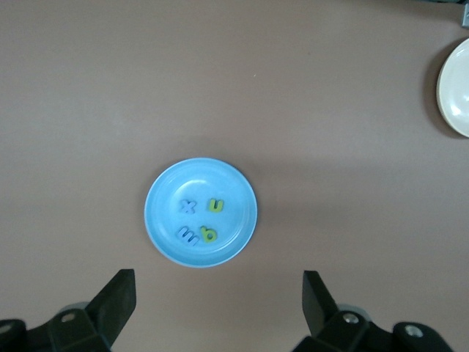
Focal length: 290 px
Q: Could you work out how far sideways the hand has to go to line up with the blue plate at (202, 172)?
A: 5.3 centimetres to the left
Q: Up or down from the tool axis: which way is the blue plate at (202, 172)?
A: Up
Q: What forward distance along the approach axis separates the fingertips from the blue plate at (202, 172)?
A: Roughly 35.8 centimetres
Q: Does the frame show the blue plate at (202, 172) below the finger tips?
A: No
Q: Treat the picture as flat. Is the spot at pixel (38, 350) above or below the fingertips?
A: Below
